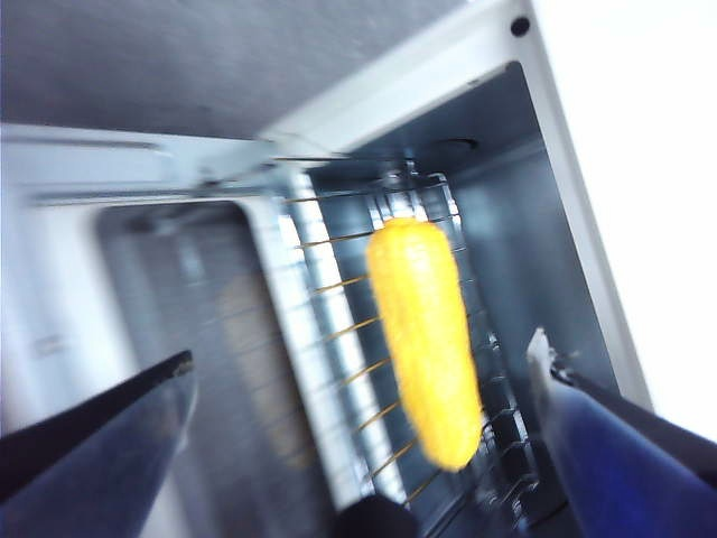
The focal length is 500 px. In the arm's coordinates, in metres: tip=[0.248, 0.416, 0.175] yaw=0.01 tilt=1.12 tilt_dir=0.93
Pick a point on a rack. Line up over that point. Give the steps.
Rack: pixel (489, 488)
Where the gripper would land: (366, 365)
Offset right in the picture ≈ -0.031 m, after correcting for the viewing angle (in raw pixels, the point is right of the landing spot)
Offset up in the picture ≈ -0.030 m
Picture right, in the arm's axes = (cos(yaw), sin(yaw)) = (cos(0.01), sin(0.01)) = (1.000, 0.010)
Picture up, in the arm's axes = (-sin(yaw), cos(yaw)) = (-0.010, 1.000)
Move = offset right × picture right + offset up × picture up = -0.031 × (1.000, 0.010) + (-0.030) × (-0.010, 1.000) = (-0.031, -0.030) m
Target = tip + move = (0.248, 0.416) + (-0.031, -0.030) = (0.217, 0.386) m
Distance to move = √((-0.031)² + (-0.030)²) = 0.043 m
Lined up before the move (within 0.02 m)? 0.043 ≥ 0.02, so no
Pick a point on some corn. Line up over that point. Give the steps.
Corn: pixel (411, 263)
Where the gripper would land: (366, 365)
Offset right in the picture ≈ 0.093 m
Offset up in the picture ≈ 0.077 m
Picture right, in the arm's axes = (cos(yaw), sin(yaw)) = (cos(0.01), sin(0.01)) = (1.000, 0.010)
Picture up, in the arm's axes = (-sin(yaw), cos(yaw)) = (-0.010, 1.000)
Move = offset right × picture right + offset up × picture up = 0.093 × (1.000, 0.010) + 0.077 × (-0.010, 1.000) = (0.092, 0.078) m
Target = tip + move = (0.248, 0.416) + (0.092, 0.078) = (0.340, 0.494) m
Distance to move = √(0.092² + 0.078²) = 0.121 m
Lined up before the move (within 0.02 m)? 0.121 ≥ 0.02, so no
